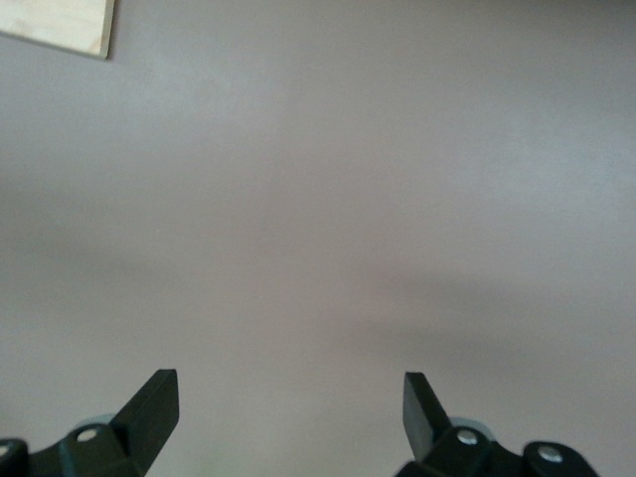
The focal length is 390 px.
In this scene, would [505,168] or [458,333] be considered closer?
[505,168]

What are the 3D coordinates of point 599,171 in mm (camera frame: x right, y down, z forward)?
(369, -91, 503)

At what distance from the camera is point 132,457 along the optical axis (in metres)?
0.116

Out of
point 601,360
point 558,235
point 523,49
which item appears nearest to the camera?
point 523,49

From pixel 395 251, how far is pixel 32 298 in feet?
1.714

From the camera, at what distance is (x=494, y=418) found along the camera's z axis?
1.889 feet

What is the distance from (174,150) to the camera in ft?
1.661

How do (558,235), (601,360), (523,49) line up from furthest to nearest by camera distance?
(601,360)
(558,235)
(523,49)

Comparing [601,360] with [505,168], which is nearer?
[505,168]

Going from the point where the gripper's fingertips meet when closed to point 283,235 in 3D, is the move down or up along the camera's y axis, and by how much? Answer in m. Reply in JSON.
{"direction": "up", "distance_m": 0.067}

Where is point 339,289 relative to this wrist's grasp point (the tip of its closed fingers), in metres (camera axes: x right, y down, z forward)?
(0.037, 0.010, 0.376)

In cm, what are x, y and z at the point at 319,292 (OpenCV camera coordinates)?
(-0.2, 7.4, 54.1)

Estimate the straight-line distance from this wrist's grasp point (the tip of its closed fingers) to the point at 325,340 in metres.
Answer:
0.401

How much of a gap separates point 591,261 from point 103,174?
677 mm

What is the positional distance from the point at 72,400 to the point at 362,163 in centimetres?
55.9

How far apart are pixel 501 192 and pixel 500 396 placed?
0.303 metres

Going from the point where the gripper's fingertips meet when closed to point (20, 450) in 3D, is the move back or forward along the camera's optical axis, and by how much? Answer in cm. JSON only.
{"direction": "back", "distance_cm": 5.9}

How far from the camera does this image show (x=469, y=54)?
478 millimetres

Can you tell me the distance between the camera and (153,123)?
500 mm

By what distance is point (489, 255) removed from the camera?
1.731ft

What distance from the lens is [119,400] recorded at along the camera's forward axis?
57.9cm

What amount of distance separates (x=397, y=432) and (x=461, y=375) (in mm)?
132

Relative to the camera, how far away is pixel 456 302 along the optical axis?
1.776 feet

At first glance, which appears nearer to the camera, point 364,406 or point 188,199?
point 188,199

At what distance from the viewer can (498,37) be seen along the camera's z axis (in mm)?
473

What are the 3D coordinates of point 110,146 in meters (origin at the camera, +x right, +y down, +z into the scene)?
(-0.278, -0.124, 0.506)

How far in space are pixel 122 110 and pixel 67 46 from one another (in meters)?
0.096
